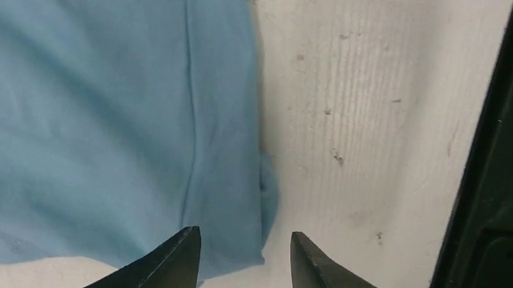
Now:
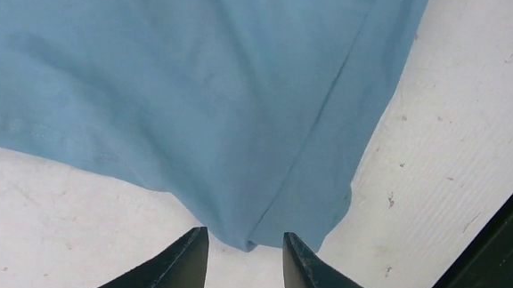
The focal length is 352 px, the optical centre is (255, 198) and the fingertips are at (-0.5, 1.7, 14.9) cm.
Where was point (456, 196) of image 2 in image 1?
[415, 117]
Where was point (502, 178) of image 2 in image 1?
[465, 68]
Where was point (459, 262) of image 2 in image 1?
[464, 192]
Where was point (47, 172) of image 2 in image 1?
out of view
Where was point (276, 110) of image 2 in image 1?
[151, 122]
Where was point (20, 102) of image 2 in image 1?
out of view
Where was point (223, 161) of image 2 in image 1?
[127, 200]
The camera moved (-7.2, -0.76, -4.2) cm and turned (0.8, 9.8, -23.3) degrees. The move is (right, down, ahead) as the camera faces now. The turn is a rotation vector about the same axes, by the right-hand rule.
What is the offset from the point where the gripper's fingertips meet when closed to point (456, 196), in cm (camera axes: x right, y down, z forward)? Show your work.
Same point in image 1: (415, 117)
Lens distortion: small
Without the rotation = (415, 117) rotated by (-0.8, -9.8, 23.3) degrees = (364, 181)
Parallax in x = 364 − 456 = -92 px
Pixels from centre = 364 − 255 = 109 px
Depth = (focal length × move right − pixels from centre × move ahead) ÷ parallax = (352 × (-7.2) − 109 × (-4.2)) ÷ (-92) = (-2534.4 − (-457.8)) ÷ (-92) = -2076.6 ÷ (-92) = 22.6 cm
Right of the camera ≈ 13.1 cm
Down from the camera ≈ -0.2 cm
From the fingertips = (right, down, depth) − fingertips = (13.1, -0.2, 22.6) − (-0.5, 1.7, 14.9) = (13.6, -1.9, 7.7) cm
Would the fingertips close on that exact spot? no
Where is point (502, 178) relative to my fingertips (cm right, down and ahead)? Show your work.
Same point in image 1: (465, 68)
Lens distortion: small
Without the rotation = (465, 68) rotated by (-0.8, -9.8, 23.3) degrees = (420, 158)
Parallax in x = 420 − 502 = -82 px
Pixels from centre = 420 − 255 = 165 px
Depth = (focal length × move right − pixels from centre × move ahead) ÷ parallax = (352 × (-7.2) − 165 × (-4.2)) ÷ (-82) = (-2534.4 − (-693)) ÷ (-82) = -1841.4 ÷ (-82) = 22.5 cm
Right of the camera ≈ 16.1 cm
Down from the camera ≈ -1.3 cm
From the fingertips = (right, down, depth) − fingertips = (16.1, -1.3, 22.5) − (-0.5, 1.7, 14.9) = (16.6, -3.0, 7.6) cm
Would the fingertips close on that exact spot? no
